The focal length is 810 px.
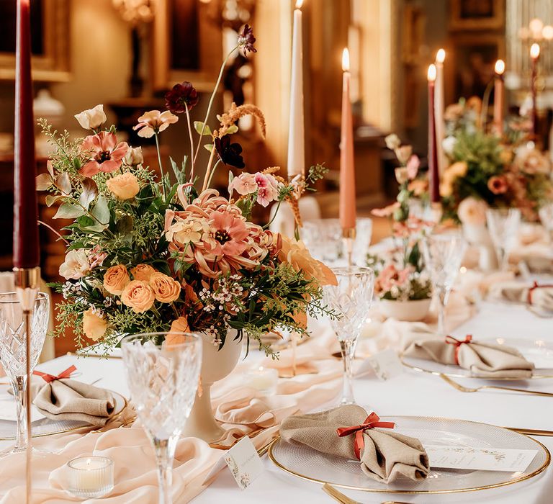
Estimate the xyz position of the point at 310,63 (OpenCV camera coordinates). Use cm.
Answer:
(41, -228, 978)

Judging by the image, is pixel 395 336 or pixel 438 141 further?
pixel 438 141

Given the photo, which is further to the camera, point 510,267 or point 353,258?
point 510,267

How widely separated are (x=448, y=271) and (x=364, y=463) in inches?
38.1

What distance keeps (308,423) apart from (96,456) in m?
0.29

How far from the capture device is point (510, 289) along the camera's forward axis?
7.48ft

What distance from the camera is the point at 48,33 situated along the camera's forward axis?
6.16 m

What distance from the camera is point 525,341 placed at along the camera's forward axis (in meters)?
1.76

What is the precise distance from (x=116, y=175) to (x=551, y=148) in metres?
8.24

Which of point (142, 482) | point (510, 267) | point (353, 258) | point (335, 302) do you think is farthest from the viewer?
point (510, 267)

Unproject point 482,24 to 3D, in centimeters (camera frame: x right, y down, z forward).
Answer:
(376, -415, 1484)

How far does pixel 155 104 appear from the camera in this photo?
7.20 m

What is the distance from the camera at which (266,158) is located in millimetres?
8625

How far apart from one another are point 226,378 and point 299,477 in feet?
1.68

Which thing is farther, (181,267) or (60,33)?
(60,33)

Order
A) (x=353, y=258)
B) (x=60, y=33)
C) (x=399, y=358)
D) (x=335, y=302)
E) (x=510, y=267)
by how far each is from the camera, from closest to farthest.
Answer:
(x=335, y=302) < (x=399, y=358) < (x=353, y=258) < (x=510, y=267) < (x=60, y=33)

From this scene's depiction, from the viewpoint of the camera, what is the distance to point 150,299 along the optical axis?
40.9 inches

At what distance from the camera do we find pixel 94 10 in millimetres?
6762

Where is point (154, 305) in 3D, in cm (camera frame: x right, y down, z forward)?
(-17, 7, 110)

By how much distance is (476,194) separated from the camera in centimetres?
297

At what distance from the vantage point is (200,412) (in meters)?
1.20

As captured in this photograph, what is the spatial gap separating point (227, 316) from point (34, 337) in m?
0.31

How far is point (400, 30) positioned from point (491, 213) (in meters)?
11.2
